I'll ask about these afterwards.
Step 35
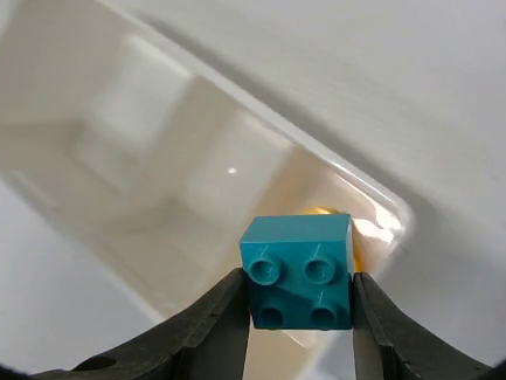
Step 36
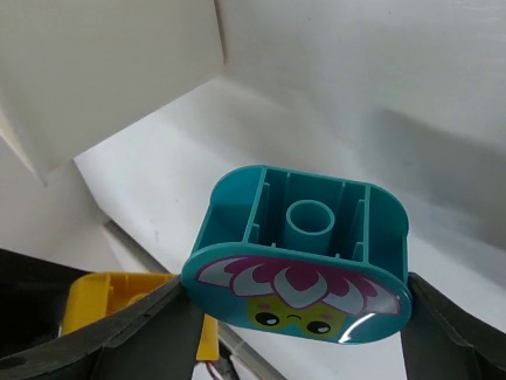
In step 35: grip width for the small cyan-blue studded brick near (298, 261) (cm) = 3.1
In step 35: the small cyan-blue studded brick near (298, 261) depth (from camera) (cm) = 13.2
